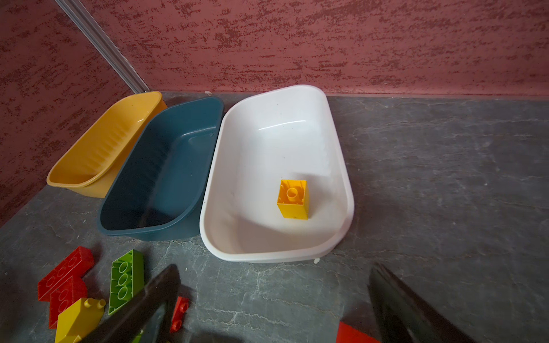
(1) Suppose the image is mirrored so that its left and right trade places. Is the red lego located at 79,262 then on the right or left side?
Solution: right
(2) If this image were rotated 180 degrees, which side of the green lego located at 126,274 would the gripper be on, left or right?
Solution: left
